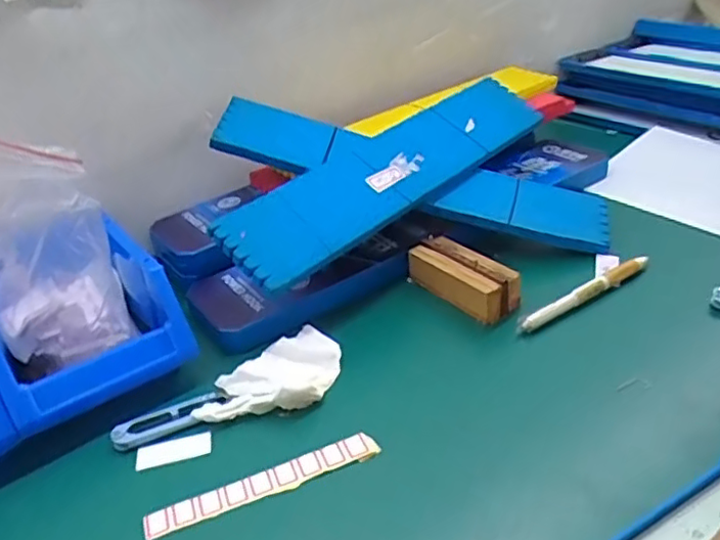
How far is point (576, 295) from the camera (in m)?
0.479
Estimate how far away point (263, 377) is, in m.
0.423
